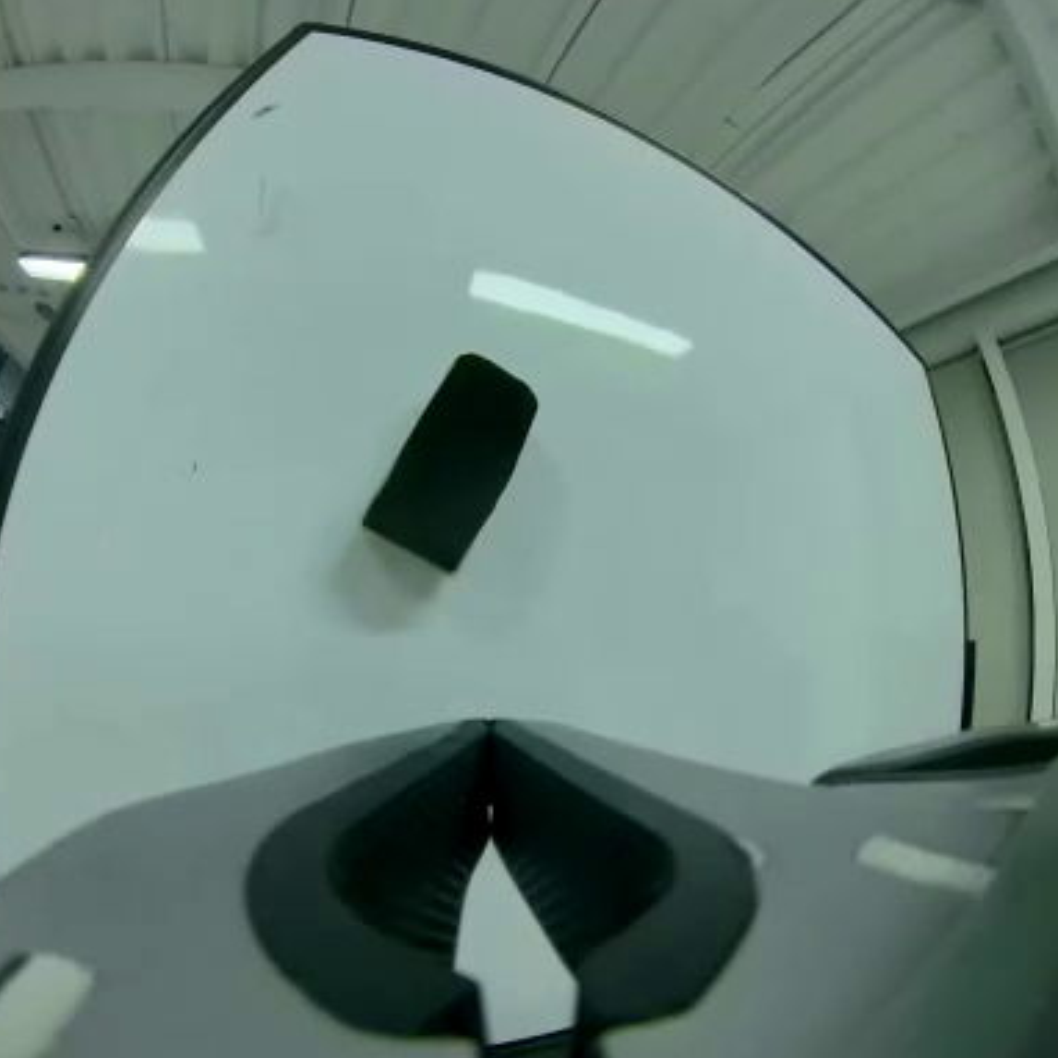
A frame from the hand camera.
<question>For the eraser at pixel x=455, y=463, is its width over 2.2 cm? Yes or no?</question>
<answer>yes</answer>
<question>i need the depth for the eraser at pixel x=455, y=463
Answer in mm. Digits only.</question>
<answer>193</answer>
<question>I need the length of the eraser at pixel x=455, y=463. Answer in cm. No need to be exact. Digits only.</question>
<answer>10</answer>
